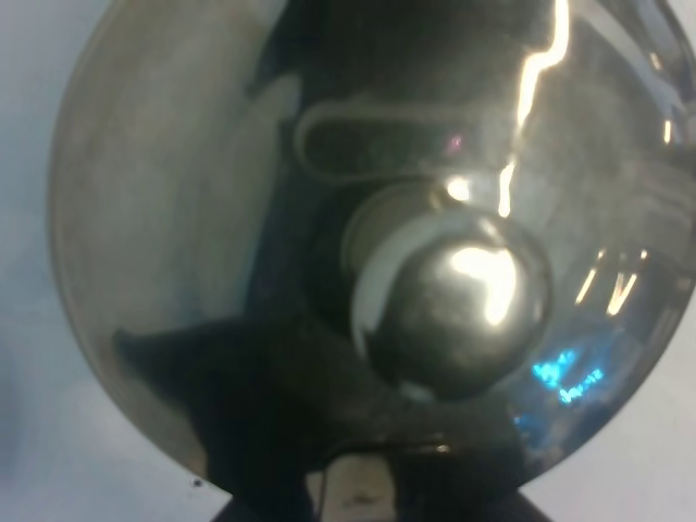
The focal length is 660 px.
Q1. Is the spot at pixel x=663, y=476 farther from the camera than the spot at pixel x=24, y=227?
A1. Yes

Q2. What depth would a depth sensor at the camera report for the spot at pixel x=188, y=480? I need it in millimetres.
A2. 224 millimetres

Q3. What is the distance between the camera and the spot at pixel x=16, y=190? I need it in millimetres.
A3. 195 millimetres

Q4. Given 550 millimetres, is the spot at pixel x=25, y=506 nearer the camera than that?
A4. Yes

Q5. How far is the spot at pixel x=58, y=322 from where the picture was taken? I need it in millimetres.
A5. 206 millimetres

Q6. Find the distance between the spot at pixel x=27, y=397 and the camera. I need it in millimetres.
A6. 213 millimetres

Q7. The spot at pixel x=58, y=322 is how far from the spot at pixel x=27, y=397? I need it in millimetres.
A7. 28 millimetres

